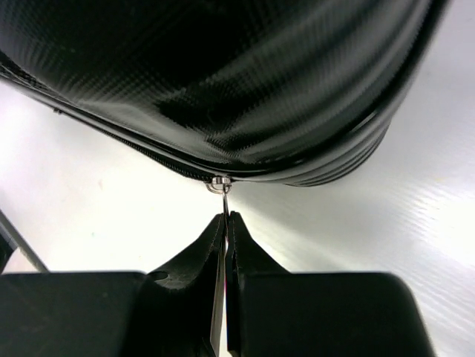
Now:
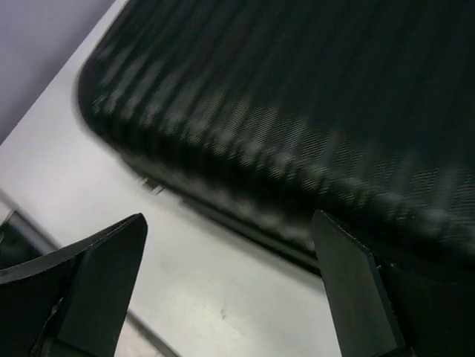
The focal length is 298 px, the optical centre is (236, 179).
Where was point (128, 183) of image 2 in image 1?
[45, 139]
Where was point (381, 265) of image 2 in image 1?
on the gripper
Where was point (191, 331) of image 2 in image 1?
hidden
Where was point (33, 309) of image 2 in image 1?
on the gripper
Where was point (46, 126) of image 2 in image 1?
out of view
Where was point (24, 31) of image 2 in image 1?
out of view
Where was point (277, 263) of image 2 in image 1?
hidden
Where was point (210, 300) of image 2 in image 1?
hidden
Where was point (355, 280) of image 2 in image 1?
on the gripper
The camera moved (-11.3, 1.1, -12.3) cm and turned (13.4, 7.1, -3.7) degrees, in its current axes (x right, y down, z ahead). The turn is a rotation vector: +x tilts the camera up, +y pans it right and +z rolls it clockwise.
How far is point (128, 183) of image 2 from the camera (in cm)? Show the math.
Match in image 1: (45, 139)
Lens distortion: small
Without the rotation = (45, 139) rotated by (-13.4, -7.1, 3.7) degrees = (-9, 194)
Parallax in x = -9 - 128 = -137 px
Pixels from centre = -9 - 236 = -245 px
Depth = (focal length · move right - pixels from centre · move ahead) / parallax = (298 · (-11.3) - (-245) · (-12.3)) / (-137) = (-3367.4 - 3013.5) / (-137) = -6380.9 / (-137) = 46.6 cm
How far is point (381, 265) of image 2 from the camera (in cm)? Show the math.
Match in image 1: it moves with the camera, so can't triangulate
Depth by eye ≈ 8.1 cm
